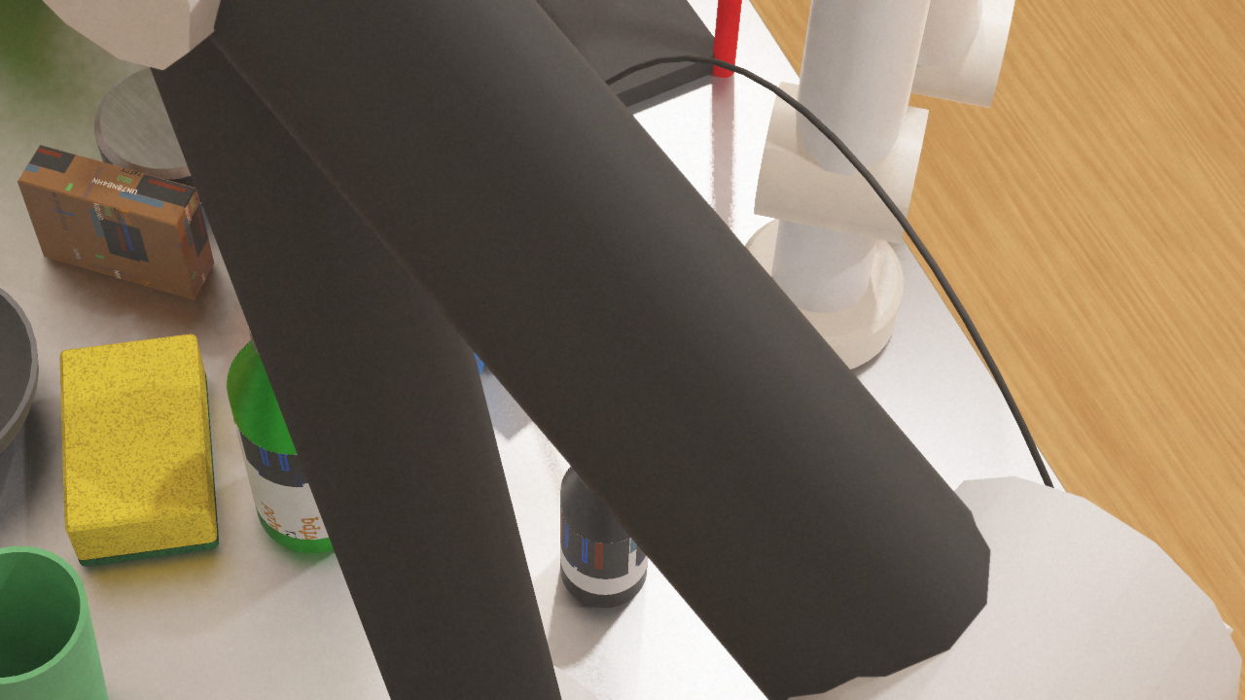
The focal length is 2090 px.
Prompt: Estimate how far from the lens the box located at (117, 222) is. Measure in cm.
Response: 111 centimeters

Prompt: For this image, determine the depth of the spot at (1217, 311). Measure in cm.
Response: 212 centimeters

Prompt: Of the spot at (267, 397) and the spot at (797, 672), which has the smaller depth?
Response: the spot at (797, 672)

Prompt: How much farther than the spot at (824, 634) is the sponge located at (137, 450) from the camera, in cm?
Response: 59 centimeters

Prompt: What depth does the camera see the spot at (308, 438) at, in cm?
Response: 65 centimeters

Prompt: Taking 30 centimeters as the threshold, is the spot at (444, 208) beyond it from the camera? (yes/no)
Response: yes

